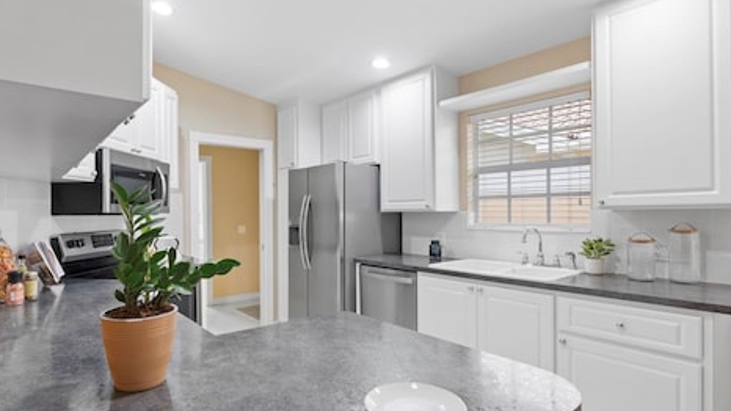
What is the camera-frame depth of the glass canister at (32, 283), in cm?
180.6
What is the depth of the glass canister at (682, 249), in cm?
219.1
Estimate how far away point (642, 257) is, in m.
2.297
